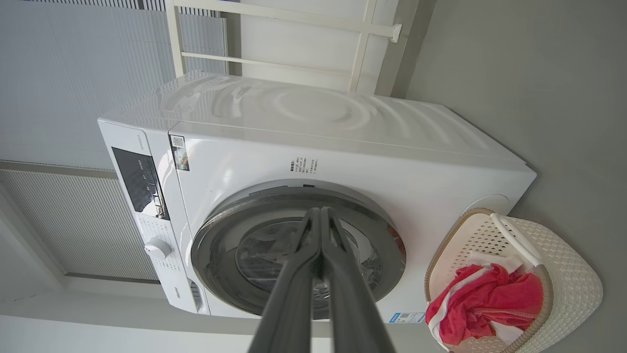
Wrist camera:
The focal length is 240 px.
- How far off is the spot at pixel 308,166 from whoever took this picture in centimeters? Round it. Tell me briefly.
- The spot at pixel 308,166 sits about 44 centimetres away.
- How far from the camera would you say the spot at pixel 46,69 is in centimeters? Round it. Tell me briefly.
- 132 centimetres from the camera.
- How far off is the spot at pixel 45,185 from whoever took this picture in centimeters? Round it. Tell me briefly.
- Looks like 171 centimetres.
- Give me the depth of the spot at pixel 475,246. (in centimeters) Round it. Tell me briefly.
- It's roughly 54 centimetres from the lens.
